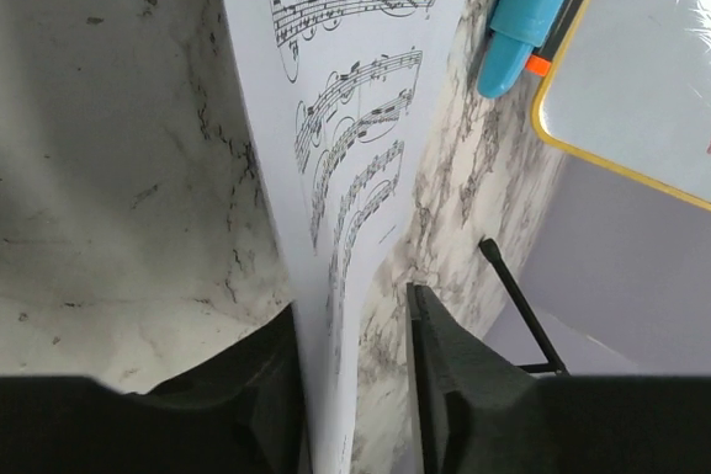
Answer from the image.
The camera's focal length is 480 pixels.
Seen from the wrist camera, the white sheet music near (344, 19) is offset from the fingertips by 0.9 cm left.
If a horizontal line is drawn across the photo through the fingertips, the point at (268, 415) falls below it.
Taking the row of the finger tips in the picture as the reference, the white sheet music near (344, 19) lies above it.
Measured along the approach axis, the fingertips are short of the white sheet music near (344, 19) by 8.4 cm.
